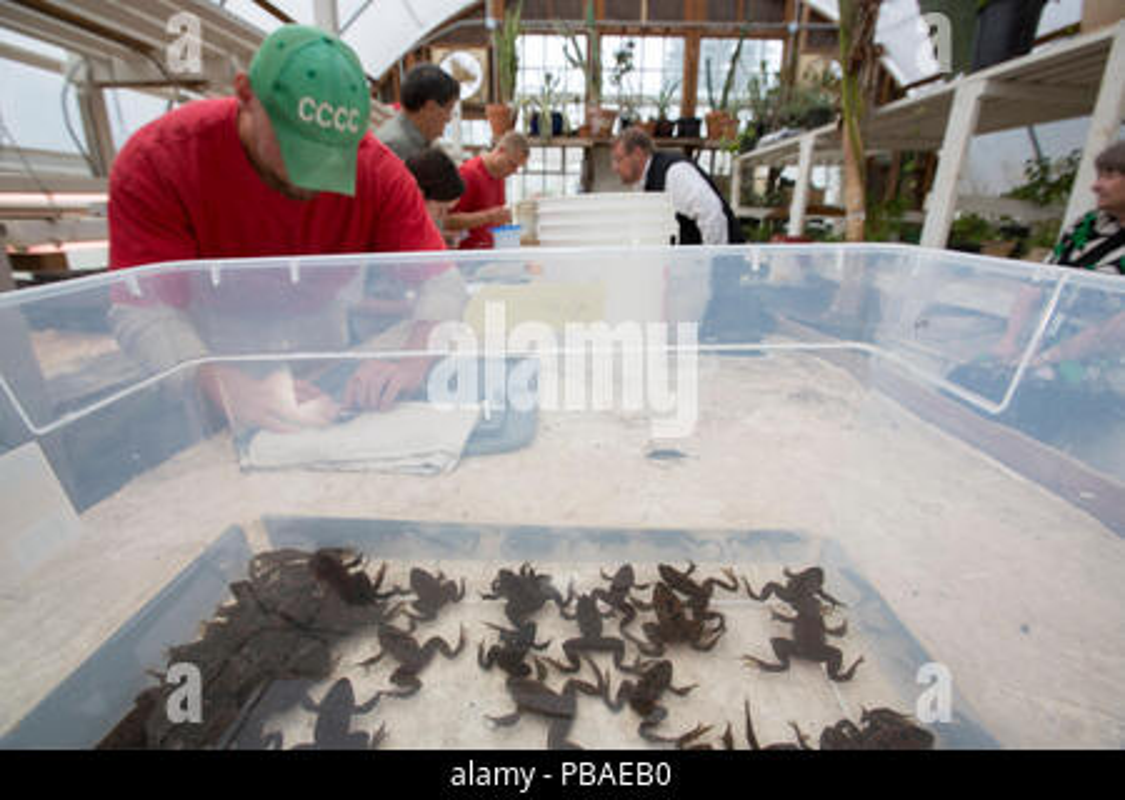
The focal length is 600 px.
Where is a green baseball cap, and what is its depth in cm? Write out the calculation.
Pixel: (313, 106)
Endpoints: (291, 26), (341, 193)
Size in the image = √((341 − 291)² + (193 − 26)²) = 174 px
Actual size ≈ 22.7 cm
Distance = focal length × actual size ÷ size in the image = 600 × 22.7 ÷ 174 = 78.3 cm
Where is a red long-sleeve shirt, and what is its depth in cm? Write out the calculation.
Pixel: (251, 216)
Endpoints: (111, 191), (441, 236)
Size in the image = √((441 − 111)² + (236 − 191)²) = 333 px
Actual size ≈ 50.4 cm
Distance = focal length × actual size ÷ size in the image = 600 × 50.4 ÷ 333 = 90.8 cm
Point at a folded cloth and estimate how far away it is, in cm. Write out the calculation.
Pixel: (371, 443)
Endpoints: (243, 456), (471, 433)
Size in the image = √((471 − 243)² + (456 − 433)²) = 229 px
Actual size ≈ 32.9 cm
Distance = focal length × actual size ÷ size in the image = 600 × 32.9 ÷ 229 = 86.2 cm
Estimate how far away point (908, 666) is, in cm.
60.8
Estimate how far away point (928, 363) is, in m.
0.87
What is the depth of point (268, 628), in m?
0.64
